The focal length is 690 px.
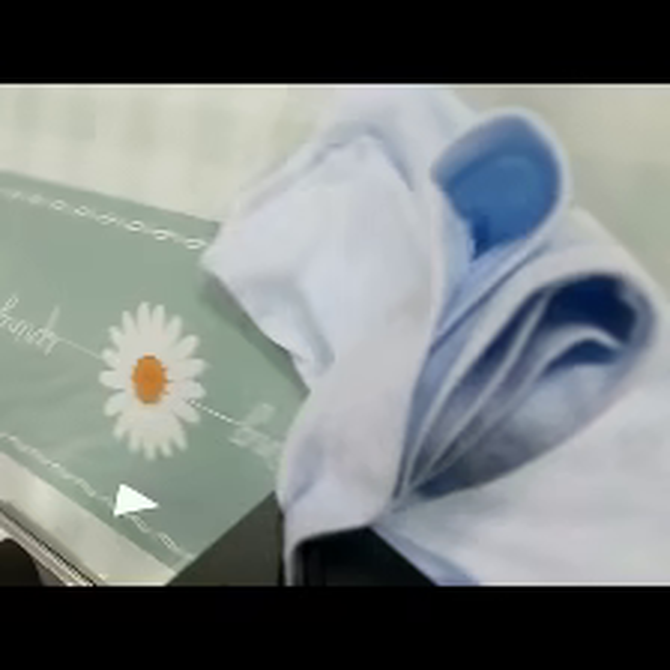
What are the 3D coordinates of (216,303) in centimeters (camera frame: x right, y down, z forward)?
(-4.9, -4.6, 45.7)

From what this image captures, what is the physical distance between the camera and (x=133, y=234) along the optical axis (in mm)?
498

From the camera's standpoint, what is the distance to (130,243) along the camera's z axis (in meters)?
0.500

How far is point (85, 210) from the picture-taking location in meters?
0.528

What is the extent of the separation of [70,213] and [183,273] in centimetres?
13.2

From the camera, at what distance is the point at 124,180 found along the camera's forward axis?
501 mm

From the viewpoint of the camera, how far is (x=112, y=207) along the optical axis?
0.510 meters

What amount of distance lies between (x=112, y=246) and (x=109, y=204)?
3.1 centimetres

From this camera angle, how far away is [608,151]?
33.7 cm

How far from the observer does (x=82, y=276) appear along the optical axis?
0.535 metres

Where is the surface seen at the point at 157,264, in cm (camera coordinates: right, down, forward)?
(-9.5, -7.6, 48.6)

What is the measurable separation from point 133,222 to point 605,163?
31.3 cm

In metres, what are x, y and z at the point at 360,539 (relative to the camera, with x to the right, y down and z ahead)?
(0.016, 0.038, 0.155)

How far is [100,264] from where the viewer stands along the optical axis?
0.521 metres

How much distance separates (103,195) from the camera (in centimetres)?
51.4
